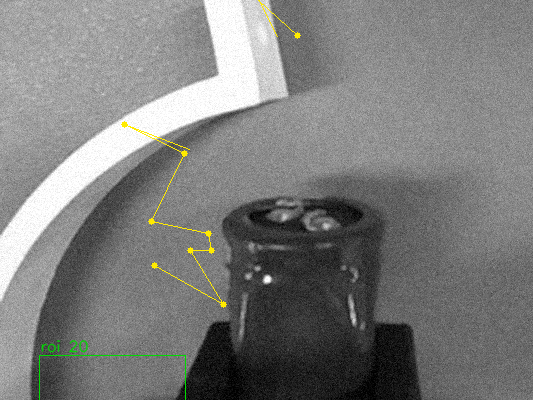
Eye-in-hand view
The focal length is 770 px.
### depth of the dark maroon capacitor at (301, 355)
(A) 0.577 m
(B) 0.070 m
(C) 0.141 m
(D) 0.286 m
(C)

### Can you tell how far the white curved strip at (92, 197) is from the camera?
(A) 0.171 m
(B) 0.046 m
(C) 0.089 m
(A)

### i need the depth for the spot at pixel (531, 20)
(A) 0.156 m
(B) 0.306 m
(A)

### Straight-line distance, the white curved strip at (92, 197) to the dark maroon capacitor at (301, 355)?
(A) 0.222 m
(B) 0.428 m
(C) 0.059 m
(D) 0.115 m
(C)

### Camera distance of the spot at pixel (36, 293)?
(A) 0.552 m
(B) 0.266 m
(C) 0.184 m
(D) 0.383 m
(C)

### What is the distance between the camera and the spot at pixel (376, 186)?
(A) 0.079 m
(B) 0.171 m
(B)

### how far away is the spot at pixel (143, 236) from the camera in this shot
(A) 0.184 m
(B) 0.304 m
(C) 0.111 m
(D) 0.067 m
(A)

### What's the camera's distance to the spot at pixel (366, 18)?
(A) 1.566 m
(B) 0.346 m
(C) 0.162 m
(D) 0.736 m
(C)

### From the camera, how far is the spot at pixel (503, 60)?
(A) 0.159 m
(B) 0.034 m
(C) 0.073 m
(A)

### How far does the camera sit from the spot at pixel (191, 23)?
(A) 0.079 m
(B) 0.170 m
(B)

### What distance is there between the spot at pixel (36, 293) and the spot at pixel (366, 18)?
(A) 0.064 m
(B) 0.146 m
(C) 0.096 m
(C)

